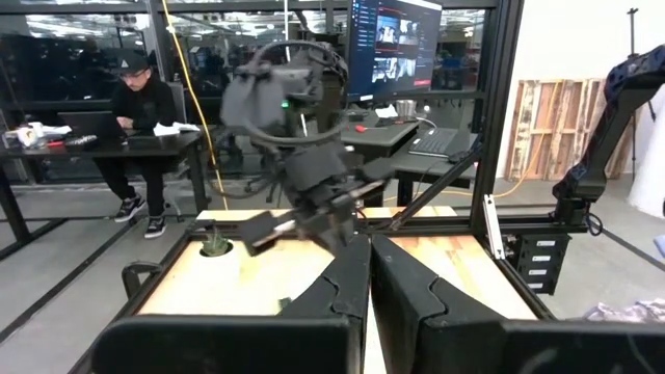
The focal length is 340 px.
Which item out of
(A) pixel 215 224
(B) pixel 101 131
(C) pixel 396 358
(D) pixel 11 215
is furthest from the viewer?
(D) pixel 11 215

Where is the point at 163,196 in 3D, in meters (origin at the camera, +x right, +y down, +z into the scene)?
(-1.252, 0.047, 2.439)

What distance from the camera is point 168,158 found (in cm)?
230.6

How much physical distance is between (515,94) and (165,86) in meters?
3.025

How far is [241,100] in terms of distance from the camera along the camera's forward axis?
321 millimetres

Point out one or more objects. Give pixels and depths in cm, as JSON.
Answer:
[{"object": "small green plant", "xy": [213, 244], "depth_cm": 66.6}]

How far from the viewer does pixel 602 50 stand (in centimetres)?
293.1

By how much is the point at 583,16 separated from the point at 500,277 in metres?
3.249

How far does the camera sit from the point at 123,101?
7.864ft

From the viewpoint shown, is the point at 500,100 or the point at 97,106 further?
the point at 97,106

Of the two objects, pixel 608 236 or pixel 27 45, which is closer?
pixel 608 236

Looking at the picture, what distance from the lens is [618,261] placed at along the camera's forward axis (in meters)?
2.130

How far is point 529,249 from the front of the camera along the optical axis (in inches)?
33.55

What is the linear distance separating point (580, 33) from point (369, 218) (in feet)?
10.483

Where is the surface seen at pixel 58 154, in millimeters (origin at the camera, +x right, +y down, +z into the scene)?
(-1523, -199, 1829)

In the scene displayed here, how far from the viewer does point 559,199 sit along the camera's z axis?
0.855m

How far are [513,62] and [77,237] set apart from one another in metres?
2.962

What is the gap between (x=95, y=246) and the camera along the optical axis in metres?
2.349
